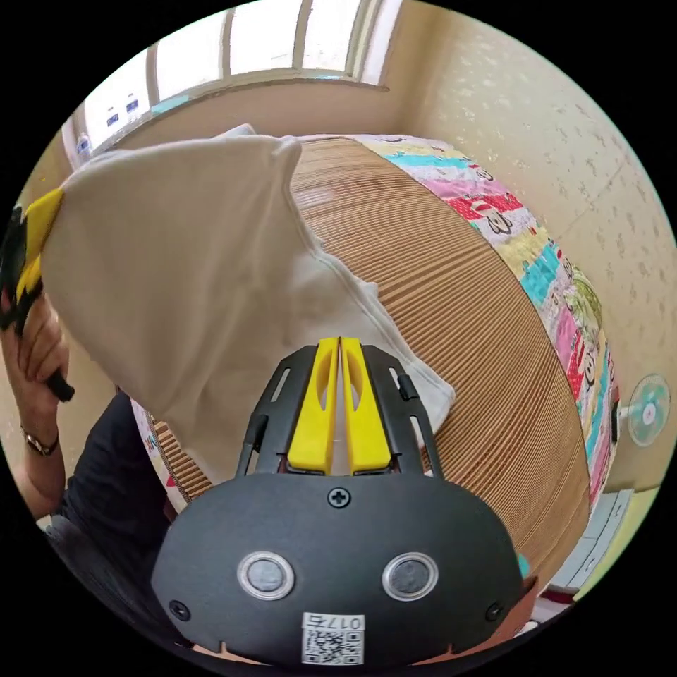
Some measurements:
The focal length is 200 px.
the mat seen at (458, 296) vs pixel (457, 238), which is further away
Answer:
pixel (457, 238)
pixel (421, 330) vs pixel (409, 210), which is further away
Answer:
pixel (409, 210)
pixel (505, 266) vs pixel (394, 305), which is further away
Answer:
pixel (505, 266)
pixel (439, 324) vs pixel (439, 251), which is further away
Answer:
pixel (439, 251)
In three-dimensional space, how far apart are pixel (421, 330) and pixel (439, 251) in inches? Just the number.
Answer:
9.3
